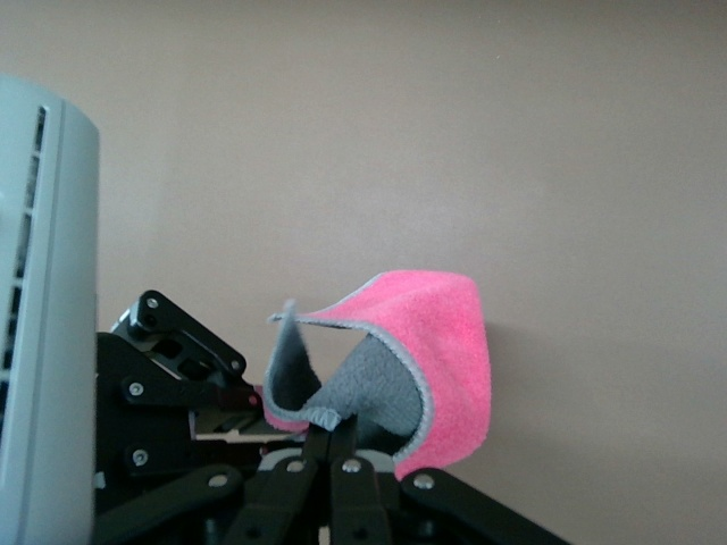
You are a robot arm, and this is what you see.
Input: Okay, the point at (437, 39) versus the point at (457, 459): which one's closer to the camera? Return JSON.
Output: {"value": "point at (457, 459)"}
Input: How much farther from the viewer is the point at (133, 67) than the point at (571, 227), in metres? Return JSON.
Output: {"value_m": 0.150}
Input: In terms of distance from the camera, by what margin does the point at (663, 470) exceed the point at (441, 353), in metres? Return JSON.
Output: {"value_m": 0.220}
Input: please estimate depth for the point at (181, 110)
Report lengths in metres. Return JSON.
Output: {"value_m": 0.571}
